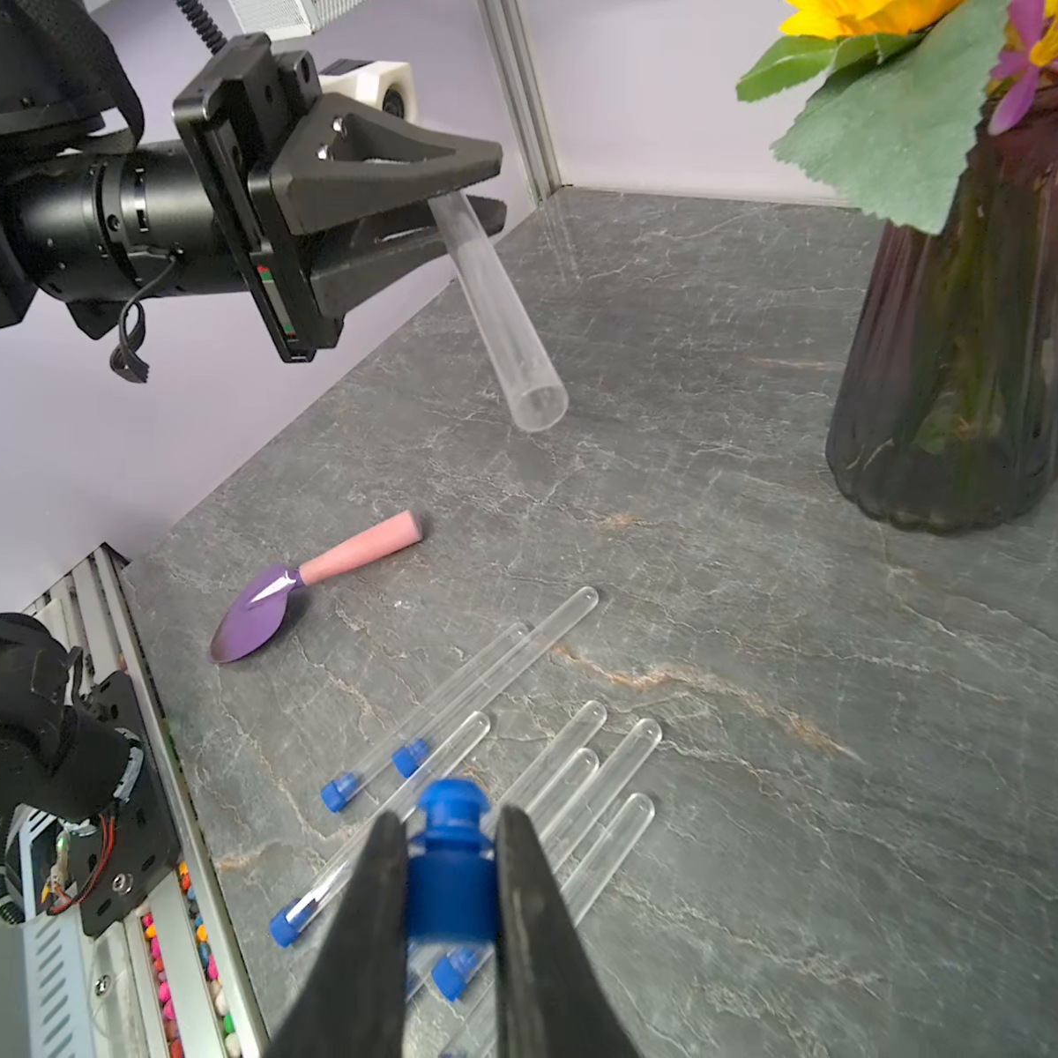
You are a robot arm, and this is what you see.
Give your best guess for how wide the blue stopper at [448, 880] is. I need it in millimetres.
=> 11 millimetres
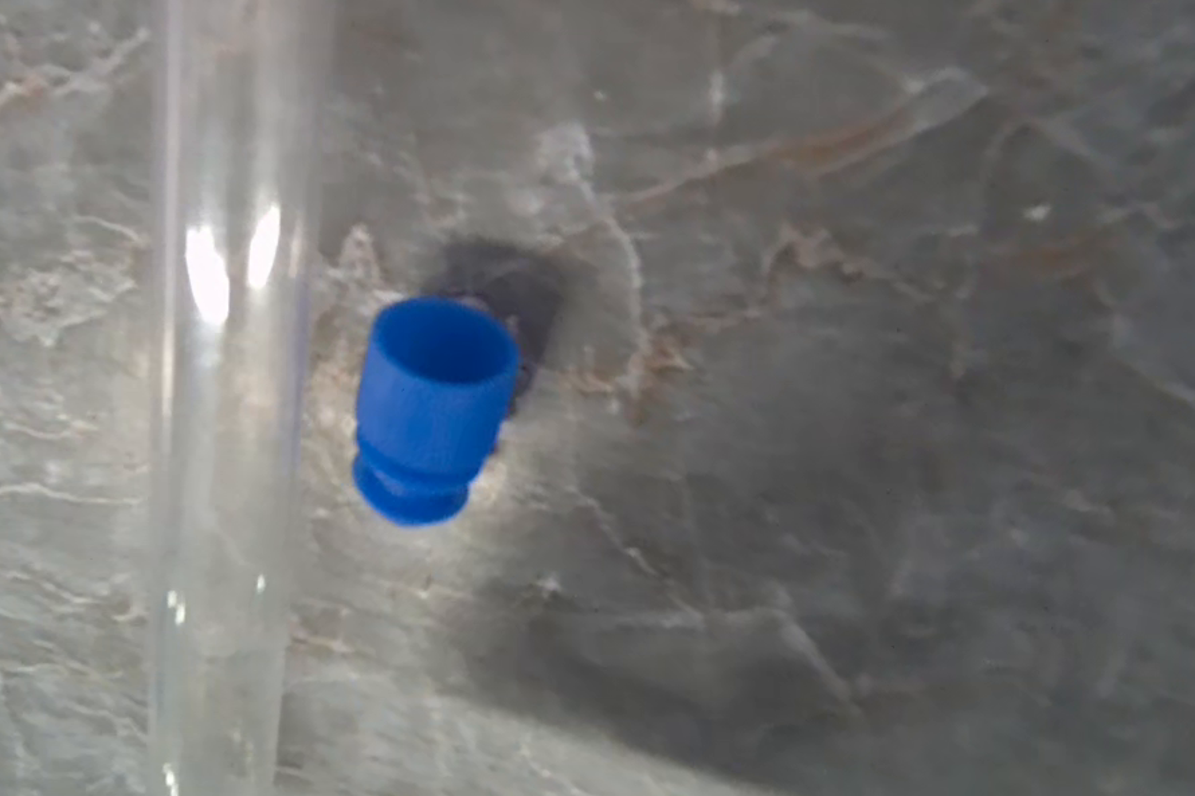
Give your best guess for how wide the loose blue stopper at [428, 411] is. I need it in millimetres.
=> 15 millimetres
